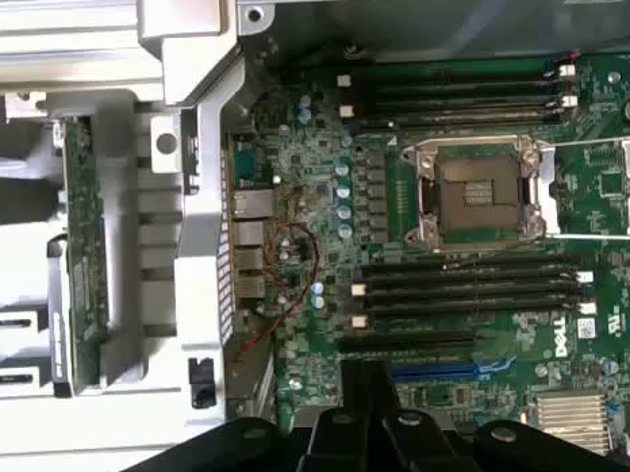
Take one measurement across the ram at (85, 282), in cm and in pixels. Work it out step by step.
Physical size ~ 16.2 cm
Opposite edges: (81, 117), (89, 385)
Size in pixels = sqrt((89 - 81)**2 + (385 - 117)**2) = 268 px
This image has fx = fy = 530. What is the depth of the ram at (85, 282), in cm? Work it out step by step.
Distance = focal length * physical size / size in pixels = 530 * 16.2 / 268 = 32.0 cm
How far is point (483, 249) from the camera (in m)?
0.360
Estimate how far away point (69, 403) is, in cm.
37.5
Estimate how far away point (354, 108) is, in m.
0.357
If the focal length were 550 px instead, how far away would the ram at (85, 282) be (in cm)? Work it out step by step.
Distance = focal length * physical size / size in pixels = 550 * 16.2 / 268 = 33.2 cm
